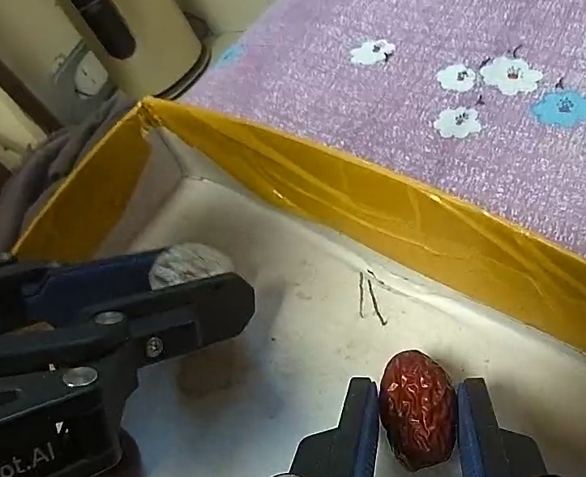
| point x=368, y=250 distance to camera | 14.9 cm |
| camera-to-point x=212, y=277 distance | 14.0 cm |
| depth reading for point x=284, y=261 | 16.6 cm |
| distance camera to point x=37, y=44 | 154.0 cm |
| measured depth of point x=411, y=111 | 19.3 cm |
| distance camera to point x=185, y=33 | 173.6 cm |
| point x=92, y=233 distance to camera | 18.7 cm |
| point x=368, y=250 ↔ point x=411, y=111 distance | 7.4 cm |
